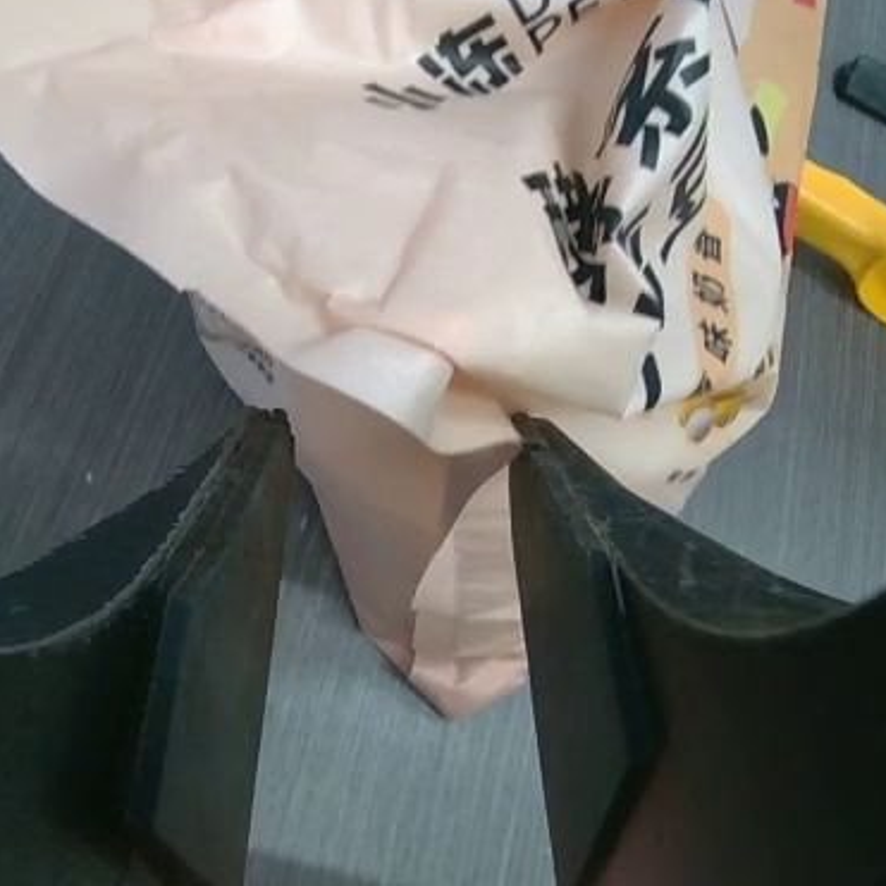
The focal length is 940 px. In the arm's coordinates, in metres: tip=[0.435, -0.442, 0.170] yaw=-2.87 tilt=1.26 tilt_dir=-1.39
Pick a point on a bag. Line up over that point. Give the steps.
Bag: pixel (454, 132)
Where the gripper would land: (396, 432)
Offset right in the image ≈ 0.001 m
Offset up in the image ≈ 0.038 m
Image right, in the arm's axes = (cos(yaw), sin(yaw)) = (cos(-2.87), sin(-2.87)) = (-0.963, -0.268)
Image up, in the arm's axes = (-sin(yaw), cos(yaw)) = (0.268, -0.963)
Move = offset right × image right + offset up × image up = 0.001 × (-0.963, -0.268) + 0.038 × (0.268, -0.963) = (0.009, -0.037) m
Target = tip + move = (0.435, -0.442) + (0.009, -0.037) = (0.444, -0.479) m
Distance to move = √(0.009² + (-0.037)²) = 0.038 m
Lined up to begin with (within 0.02 m)? 0.038 ≥ 0.02, so no
